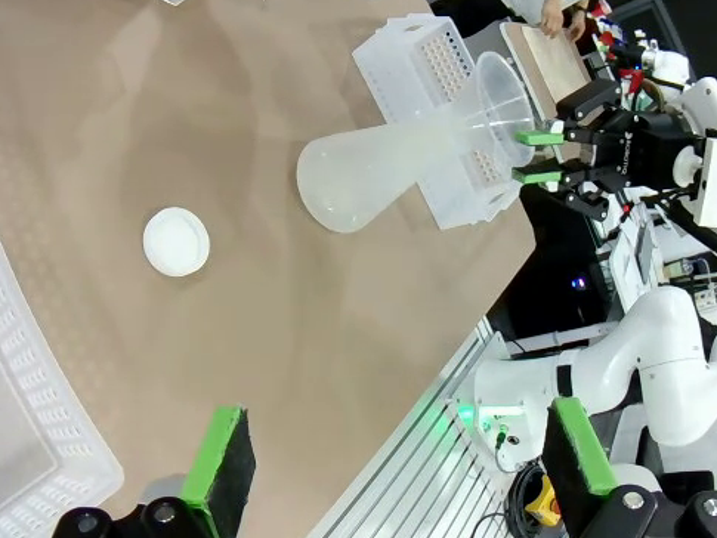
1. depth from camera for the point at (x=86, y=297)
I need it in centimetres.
Around 34.0 centimetres
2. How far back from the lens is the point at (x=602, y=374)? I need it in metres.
Around 0.760 metres
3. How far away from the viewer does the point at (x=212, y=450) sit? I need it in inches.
Around 4.7 inches
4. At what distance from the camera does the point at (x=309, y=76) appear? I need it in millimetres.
Around 590 millimetres
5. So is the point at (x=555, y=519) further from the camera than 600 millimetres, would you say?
Yes
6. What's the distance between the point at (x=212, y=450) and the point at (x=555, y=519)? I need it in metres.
Around 0.990 metres
